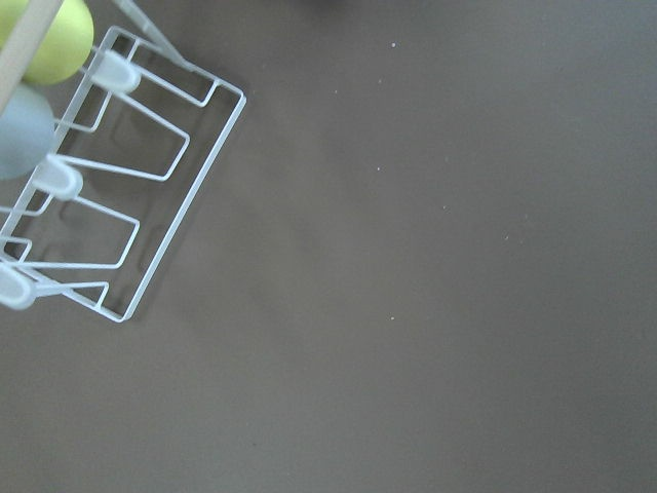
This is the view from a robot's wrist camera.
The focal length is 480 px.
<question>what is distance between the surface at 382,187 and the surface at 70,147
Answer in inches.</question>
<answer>10.9 in</answer>
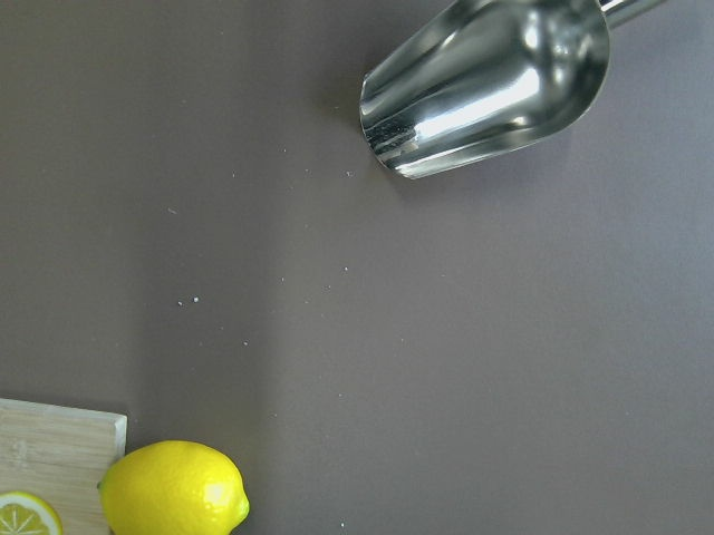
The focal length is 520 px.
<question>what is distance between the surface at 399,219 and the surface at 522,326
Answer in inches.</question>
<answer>4.4 in</answer>
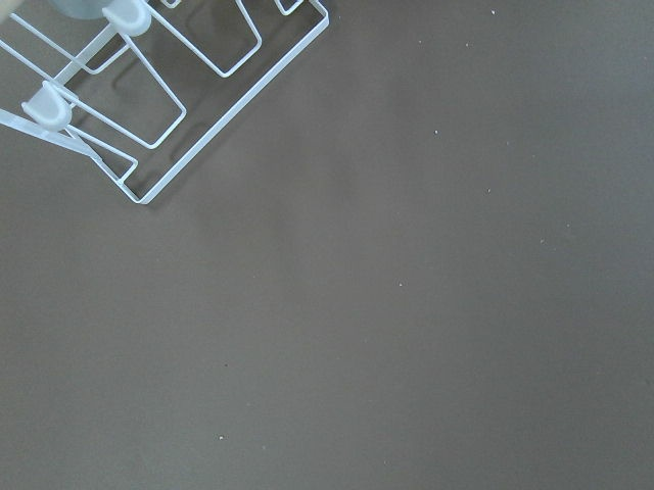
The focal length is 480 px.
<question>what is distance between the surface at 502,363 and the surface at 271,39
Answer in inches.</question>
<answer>13.3 in</answer>
